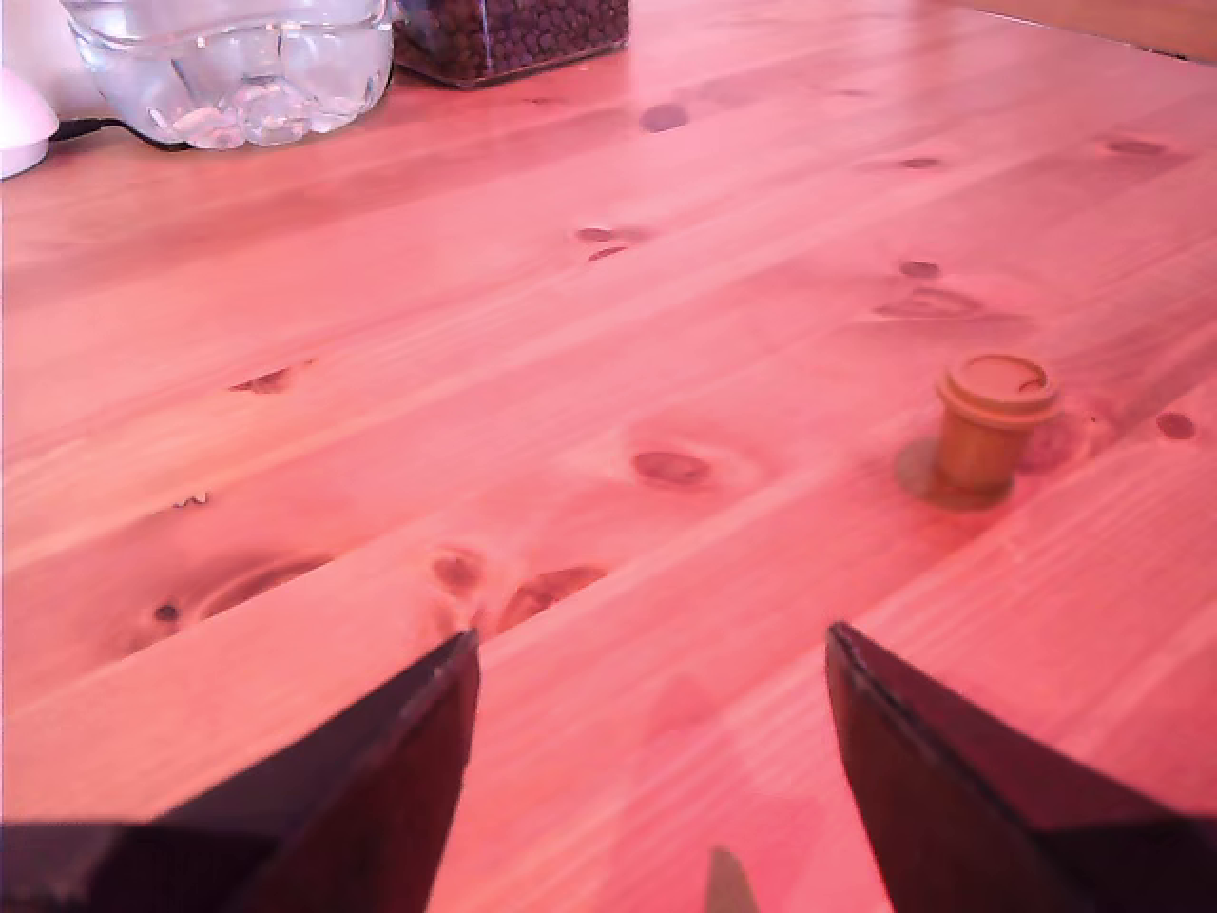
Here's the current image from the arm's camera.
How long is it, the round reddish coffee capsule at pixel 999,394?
3.7 centimetres
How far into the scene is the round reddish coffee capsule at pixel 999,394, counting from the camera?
21.7 centimetres
